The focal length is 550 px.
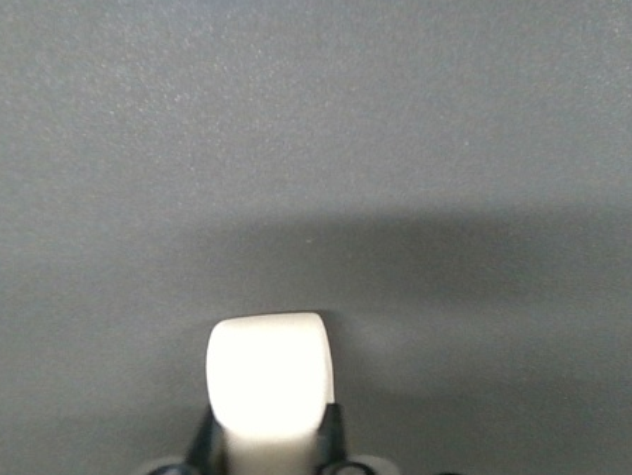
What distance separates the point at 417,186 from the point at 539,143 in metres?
0.04

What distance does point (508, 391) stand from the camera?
6.88 inches

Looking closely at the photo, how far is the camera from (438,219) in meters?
0.17

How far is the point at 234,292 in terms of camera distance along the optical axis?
0.17 m

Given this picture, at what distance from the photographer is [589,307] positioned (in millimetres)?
171

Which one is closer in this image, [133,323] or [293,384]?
[293,384]

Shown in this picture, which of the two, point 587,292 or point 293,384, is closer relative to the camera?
point 293,384

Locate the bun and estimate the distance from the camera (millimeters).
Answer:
(266, 395), 136 millimeters

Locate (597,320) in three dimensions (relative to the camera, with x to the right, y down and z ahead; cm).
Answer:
(8.9, 2.6, 17.2)

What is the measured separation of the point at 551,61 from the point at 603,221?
5.1cm

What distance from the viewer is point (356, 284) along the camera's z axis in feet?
0.56

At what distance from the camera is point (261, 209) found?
166 mm

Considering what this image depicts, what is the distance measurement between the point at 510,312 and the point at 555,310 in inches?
0.56

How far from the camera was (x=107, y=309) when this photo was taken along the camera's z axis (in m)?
0.17

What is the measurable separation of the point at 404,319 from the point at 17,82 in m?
0.14

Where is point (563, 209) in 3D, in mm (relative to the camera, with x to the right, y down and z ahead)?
(76, -9, 167)

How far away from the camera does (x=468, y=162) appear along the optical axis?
165 mm
